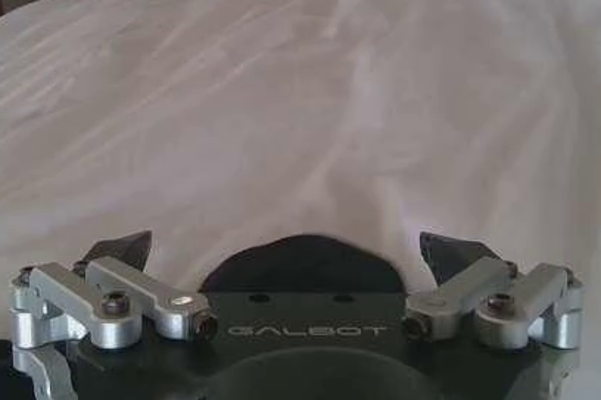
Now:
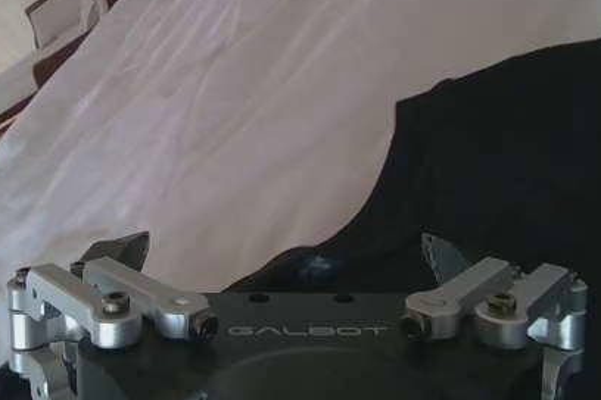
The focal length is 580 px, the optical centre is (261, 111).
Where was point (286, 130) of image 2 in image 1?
[32, 215]
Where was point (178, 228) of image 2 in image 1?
out of view
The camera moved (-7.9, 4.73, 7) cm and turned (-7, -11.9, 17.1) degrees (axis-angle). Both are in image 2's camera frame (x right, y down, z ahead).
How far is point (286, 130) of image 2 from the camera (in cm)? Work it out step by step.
In image 1: (32, 215)
Lens distortion: small
With the camera's turn undone = (32, 215) rotated by (7, 11.9, -17.1) degrees = (191, 181)
Parallax in x = 191 - 286 = -95 px
Pixels from centre = 191 - 261 = -70 px
Depth = (focal length · move right - pixels from centre · move ahead) / parallax = (580 · (-7.9) - (-70) · 7) / (-95) = (-4582 - (-490)) / (-95) = -4092 / (-95) = 43.1 cm
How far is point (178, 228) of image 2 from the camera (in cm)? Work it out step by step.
In image 1: out of view, so can't triangulate
Depth by eye ≈ 40.1 cm
